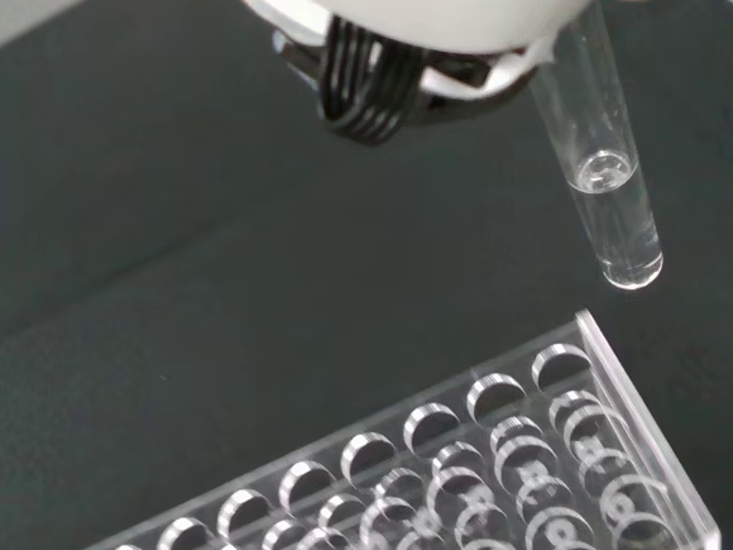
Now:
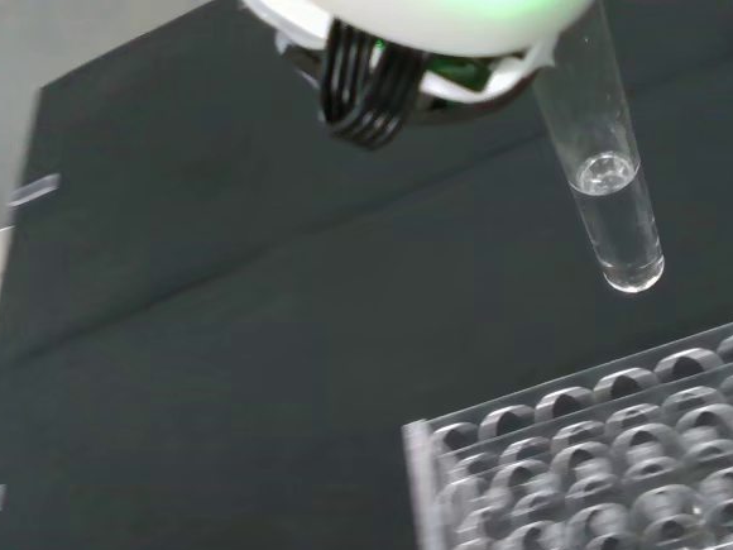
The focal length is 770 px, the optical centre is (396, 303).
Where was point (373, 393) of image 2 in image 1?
[8, 542]
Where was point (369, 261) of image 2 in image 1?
[27, 381]
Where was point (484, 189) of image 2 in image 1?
[152, 292]
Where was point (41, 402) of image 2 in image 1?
out of view
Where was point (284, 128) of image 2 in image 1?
out of view
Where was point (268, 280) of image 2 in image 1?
out of view
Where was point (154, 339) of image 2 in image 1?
out of view
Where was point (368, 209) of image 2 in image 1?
[35, 320]
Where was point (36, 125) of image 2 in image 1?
out of view
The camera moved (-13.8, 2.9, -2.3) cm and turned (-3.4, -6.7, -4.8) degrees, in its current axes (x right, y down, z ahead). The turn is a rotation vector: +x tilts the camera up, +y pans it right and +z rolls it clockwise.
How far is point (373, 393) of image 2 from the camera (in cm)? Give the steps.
Match in image 1: (8, 542)
Lens distortion: small
With the camera's turn undone = (8, 542) rotated by (3.4, 6.7, 4.8) degrees = (105, 455)
Parallax in x = 105 - 373 = -268 px
Pixels from centre = 105 - 396 = -291 px
Depth = (focal length * move right - pixels from centre * move ahead) / parallax = (770 * (-13.8) - (-291) * (-2.3)) / (-268) = (-10626 - 669.3) / (-268) = -11295.3 / (-268) = 42.1 cm
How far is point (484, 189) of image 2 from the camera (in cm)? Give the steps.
Match in image 1: (152, 292)
Lens distortion: small
With the camera's turn undone = (152, 292) rotated by (3.4, 6.7, 4.8) degrees = (251, 231)
Parallax in x = 251 - 484 = -233 px
Pixels from centre = 251 - 396 = -145 px
Depth = (focal length * move right - pixels from centre * move ahead) / parallax = (770 * (-13.8) - (-145) * (-2.3)) / (-233) = (-10626 - 333.5) / (-233) = -10959.5 / (-233) = 47.0 cm
